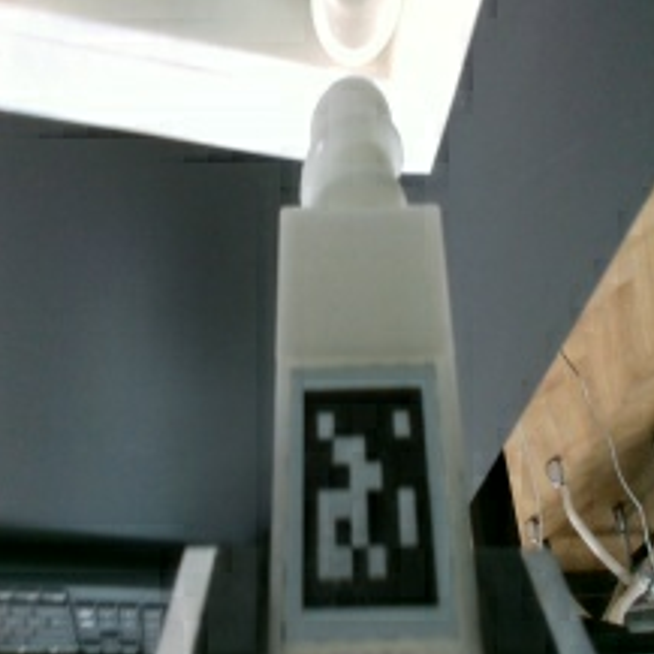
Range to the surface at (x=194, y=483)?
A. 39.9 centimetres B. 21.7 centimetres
A
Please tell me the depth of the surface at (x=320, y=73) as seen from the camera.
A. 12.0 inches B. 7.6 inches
B
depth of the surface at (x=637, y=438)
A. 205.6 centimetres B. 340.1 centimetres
A
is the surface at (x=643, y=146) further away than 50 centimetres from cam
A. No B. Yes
A
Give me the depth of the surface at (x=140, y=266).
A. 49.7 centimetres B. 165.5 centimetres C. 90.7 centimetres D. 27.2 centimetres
D
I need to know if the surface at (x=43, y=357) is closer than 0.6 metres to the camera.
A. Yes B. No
A
